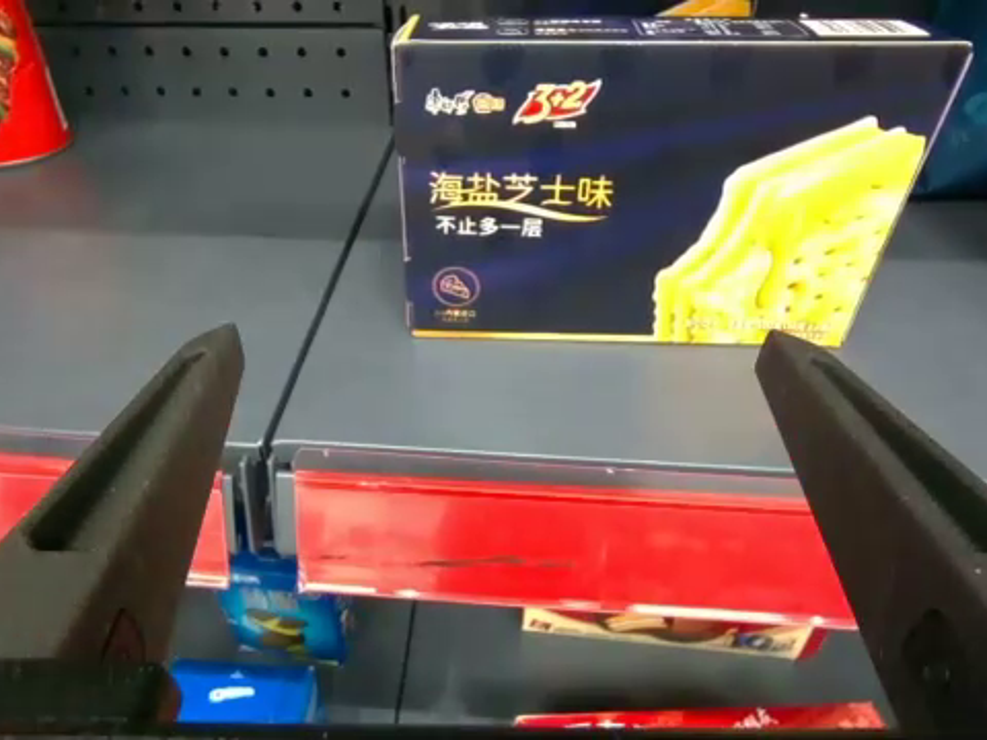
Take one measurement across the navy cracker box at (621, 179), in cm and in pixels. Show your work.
Actual span ~ 16.3 cm
Opposite edges: (402, 176), (912, 183)
Span in the image = sqrt((912 - 402)**2 + (183 - 176)**2) = 510 px
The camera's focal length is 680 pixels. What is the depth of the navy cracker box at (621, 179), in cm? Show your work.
Distance = focal length * actual span / span in the image = 680 * 16.3 / 510 = 21.7 cm
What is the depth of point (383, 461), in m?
0.216
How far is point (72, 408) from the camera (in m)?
0.235
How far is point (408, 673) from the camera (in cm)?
57.6
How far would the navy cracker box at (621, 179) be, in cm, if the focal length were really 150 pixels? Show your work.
Distance = focal length * actual span / span in the image = 150 * 16.3 / 510 = 4.8 cm
